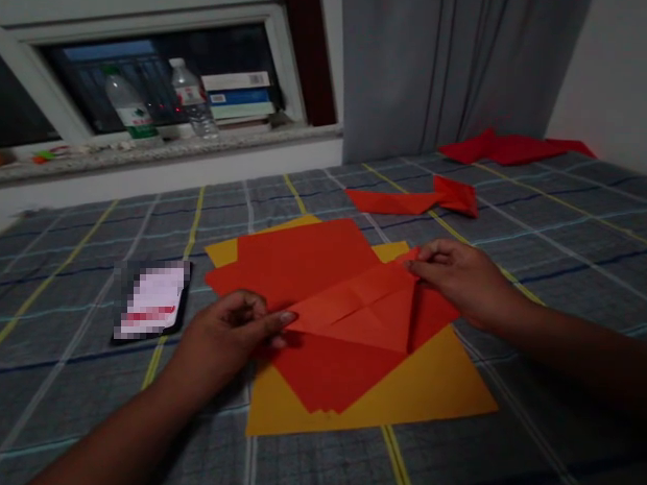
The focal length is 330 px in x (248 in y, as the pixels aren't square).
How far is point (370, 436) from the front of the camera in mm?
288

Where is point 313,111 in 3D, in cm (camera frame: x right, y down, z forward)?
(-2.3, -42.9, 78.4)

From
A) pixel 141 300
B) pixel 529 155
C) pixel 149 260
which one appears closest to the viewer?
pixel 141 300

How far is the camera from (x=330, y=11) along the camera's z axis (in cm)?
62.4

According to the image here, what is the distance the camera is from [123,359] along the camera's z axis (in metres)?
0.387

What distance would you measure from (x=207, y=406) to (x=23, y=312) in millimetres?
354

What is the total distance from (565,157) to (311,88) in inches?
24.36

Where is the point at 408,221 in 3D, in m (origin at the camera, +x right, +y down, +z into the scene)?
(0.151, -0.051, 0.587)

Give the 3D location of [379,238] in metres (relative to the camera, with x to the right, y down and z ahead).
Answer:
(0.091, -0.010, 0.545)

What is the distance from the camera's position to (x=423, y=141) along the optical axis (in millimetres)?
864

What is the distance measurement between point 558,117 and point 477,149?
23.8cm

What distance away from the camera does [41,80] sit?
73.0 cm

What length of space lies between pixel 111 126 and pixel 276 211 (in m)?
0.620

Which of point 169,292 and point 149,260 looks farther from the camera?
point 149,260

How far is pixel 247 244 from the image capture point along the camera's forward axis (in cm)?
57.6

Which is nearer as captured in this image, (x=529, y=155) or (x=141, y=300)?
(x=141, y=300)

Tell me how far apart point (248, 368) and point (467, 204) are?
0.477 meters

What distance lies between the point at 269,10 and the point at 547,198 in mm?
797

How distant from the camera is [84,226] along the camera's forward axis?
0.710 m

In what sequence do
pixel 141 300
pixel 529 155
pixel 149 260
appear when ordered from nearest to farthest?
1. pixel 141 300
2. pixel 149 260
3. pixel 529 155

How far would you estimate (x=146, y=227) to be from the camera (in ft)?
2.222

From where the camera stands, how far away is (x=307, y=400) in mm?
322
